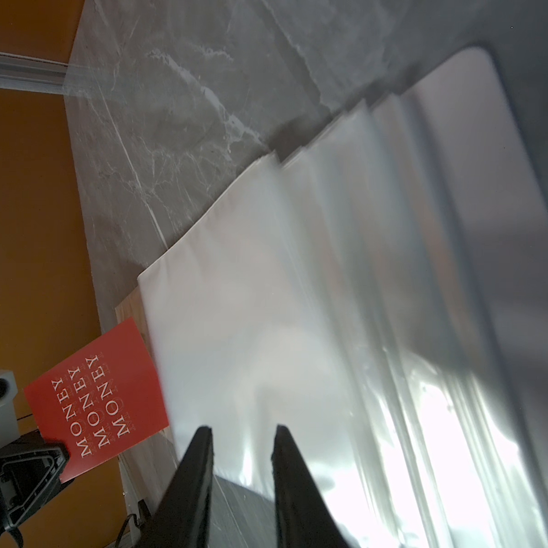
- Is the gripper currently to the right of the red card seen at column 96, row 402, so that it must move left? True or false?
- True.
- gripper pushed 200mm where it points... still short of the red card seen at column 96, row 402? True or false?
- False.
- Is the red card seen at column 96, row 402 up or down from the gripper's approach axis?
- Down.
